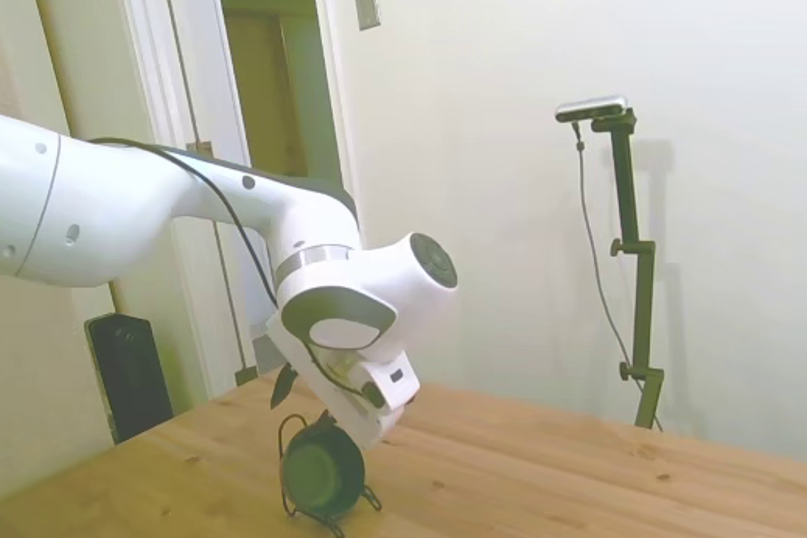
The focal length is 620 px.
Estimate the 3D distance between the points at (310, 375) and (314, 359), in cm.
2.4
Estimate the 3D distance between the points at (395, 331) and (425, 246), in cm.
9.3
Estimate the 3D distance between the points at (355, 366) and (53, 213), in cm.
34.4
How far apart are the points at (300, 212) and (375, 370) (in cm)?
19.1
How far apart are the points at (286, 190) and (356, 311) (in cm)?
14.6
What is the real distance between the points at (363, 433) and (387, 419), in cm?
4.5
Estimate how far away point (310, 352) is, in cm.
73.1
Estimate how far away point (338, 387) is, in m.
0.723
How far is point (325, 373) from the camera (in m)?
0.727
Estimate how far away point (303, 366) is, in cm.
74.4
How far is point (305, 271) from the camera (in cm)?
56.5
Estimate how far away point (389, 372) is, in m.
0.686
